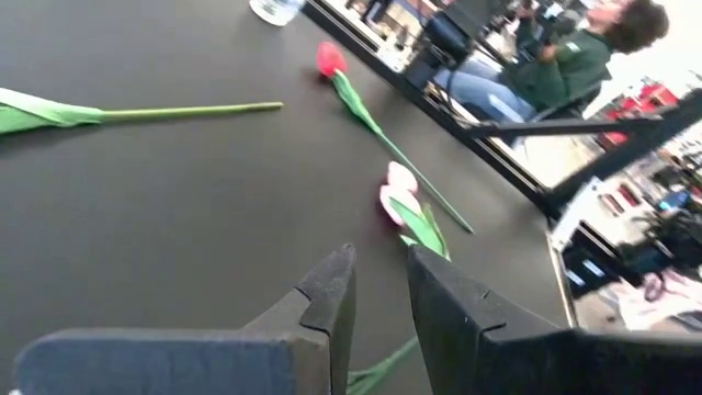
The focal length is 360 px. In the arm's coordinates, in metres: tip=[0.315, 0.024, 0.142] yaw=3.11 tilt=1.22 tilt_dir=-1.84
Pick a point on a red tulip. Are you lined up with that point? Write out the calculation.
Red tulip: at (330, 58)
Spot straight below the gripper: below the picture
Gap right in the picture ≈ 0.025 m
Gap up in the picture ≈ 0.426 m
Picture right, in the arm's axes = (cos(yaw), sin(yaw)) = (cos(3.11), sin(3.11)) = (-1.000, 0.032)
Picture up, in the arm's axes = (-sin(yaw), cos(yaw)) = (-0.032, -1.000)
Move = gap right × picture right + gap up × picture up = 0.025 × (-1.000, 0.032) + 0.426 × (-0.032, -1.000) = (-0.039, -0.425) m
Target = tip + move = (0.315, 0.024) + (-0.039, -0.425) = (0.276, -0.401) m
Distance to move = √((-0.039)² + (-0.425)²) = 0.427 m
Lined up (within 0.02 m)? 0.427 ≥ 0.02, so no
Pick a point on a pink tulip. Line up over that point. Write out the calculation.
Pink tulip: at (393, 192)
Spot straight below the gripper: below the picture
Gap right in the picture ≈ 0.120 m
Gap up in the picture ≈ 0.218 m
Picture right, in the arm's axes = (cos(yaw), sin(yaw)) = (cos(3.11), sin(3.11)) = (-1.000, 0.032)
Picture up, in the arm's axes = (-sin(yaw), cos(yaw)) = (-0.032, -1.000)
Move = gap right × picture right + gap up × picture up = 0.120 × (-1.000, 0.032) + 0.218 × (-0.032, -1.000) = (-0.127, -0.214) m
Target = tip + move = (0.315, 0.024) + (-0.127, -0.214) = (0.188, -0.190) m
Distance to move = √((-0.127)² + (-0.214)²) = 0.249 m
Lined up before moving (within 0.02 m)? 0.249 ≥ 0.02, so no
